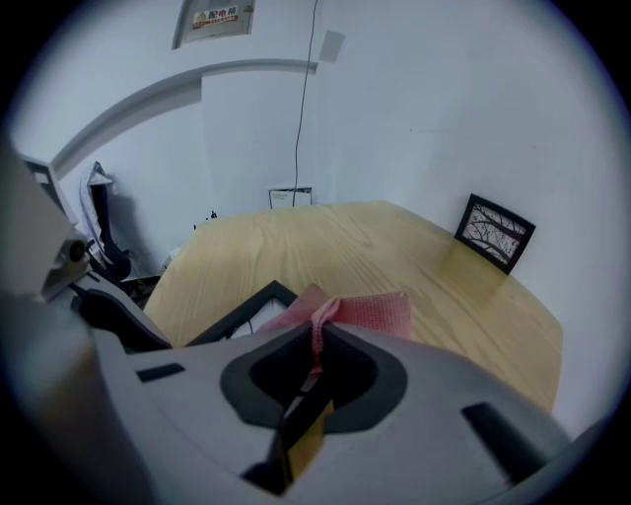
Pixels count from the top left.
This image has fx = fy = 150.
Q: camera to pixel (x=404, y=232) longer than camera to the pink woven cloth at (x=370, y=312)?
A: yes
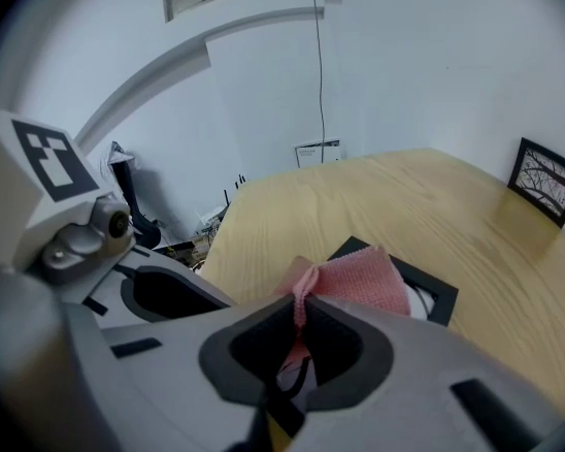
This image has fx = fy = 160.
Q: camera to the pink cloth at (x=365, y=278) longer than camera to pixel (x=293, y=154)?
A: no
